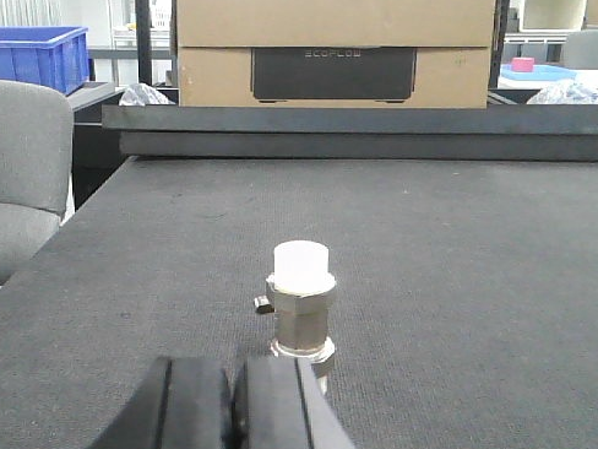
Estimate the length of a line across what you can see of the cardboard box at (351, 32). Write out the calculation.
Real size ≈ 45.7 cm
Endpoints: (175, 32), (492, 32)
Size in pixels = 492 − 175 = 317 px
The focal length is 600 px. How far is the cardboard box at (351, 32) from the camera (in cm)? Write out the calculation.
Depth = focal length × real size ÷ size in pixels = 600 × 45.7 ÷ 317 = 86.5 cm
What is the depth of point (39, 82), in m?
1.504
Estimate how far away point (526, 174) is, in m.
0.775
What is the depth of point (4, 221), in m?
1.172
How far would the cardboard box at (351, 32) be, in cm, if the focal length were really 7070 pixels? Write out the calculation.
Depth = focal length × real size ÷ size in pixels = 7070 × 45.7 ÷ 317 = 1019.2 cm
